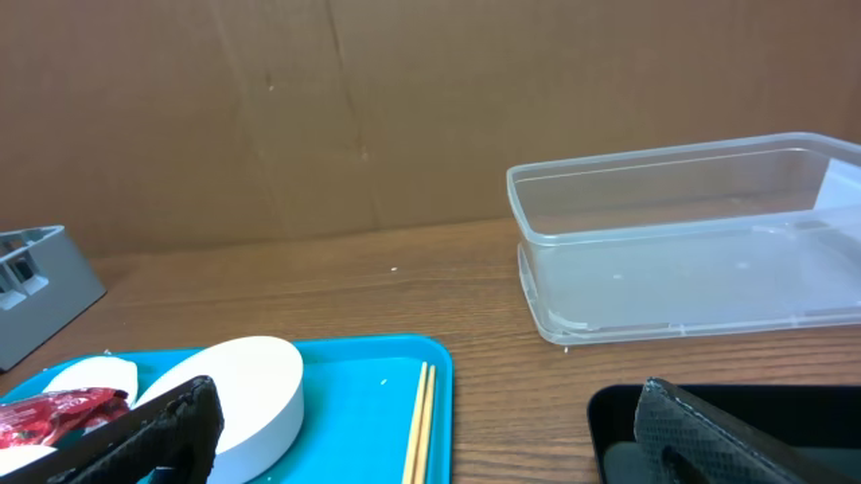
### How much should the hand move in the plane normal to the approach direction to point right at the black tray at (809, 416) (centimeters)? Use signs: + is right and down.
[21.8, 12.3]

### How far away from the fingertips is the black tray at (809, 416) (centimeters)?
27.5

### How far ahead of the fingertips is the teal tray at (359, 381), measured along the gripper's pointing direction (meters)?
0.210

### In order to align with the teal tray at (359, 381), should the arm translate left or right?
left

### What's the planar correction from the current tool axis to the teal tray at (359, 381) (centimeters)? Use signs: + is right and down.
[-5.7, 18.7]

